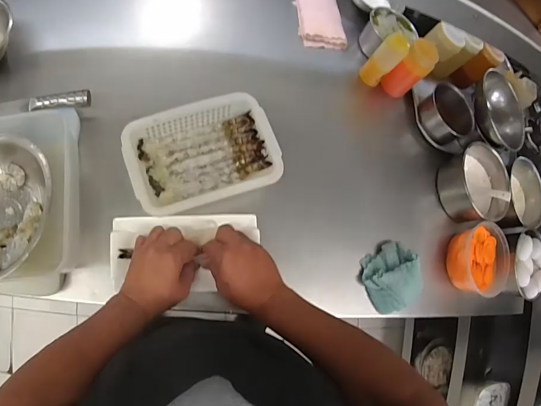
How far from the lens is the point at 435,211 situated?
74.2cm

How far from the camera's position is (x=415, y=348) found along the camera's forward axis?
4.341 ft

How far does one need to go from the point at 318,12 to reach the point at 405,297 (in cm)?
59.5

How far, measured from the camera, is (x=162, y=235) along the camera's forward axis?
0.509 metres

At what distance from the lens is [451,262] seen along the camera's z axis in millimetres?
673

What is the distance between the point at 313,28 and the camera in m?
0.709

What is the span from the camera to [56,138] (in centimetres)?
52.5

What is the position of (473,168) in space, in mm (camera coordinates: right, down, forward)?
(449, -88, 700)

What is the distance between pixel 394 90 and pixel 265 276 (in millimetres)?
506

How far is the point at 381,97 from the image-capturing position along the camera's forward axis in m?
0.792

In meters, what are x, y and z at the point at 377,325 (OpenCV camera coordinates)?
(0.485, 0.500, 1.461)

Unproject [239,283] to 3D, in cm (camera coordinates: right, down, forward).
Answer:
(-4.0, 10.6, 47.2)

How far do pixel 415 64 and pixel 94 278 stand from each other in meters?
0.713

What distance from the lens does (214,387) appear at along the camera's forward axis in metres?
0.255

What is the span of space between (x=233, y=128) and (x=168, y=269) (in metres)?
0.262

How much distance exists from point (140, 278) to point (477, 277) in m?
0.643

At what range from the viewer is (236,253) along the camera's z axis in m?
0.488

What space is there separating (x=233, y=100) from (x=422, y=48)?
0.375 metres
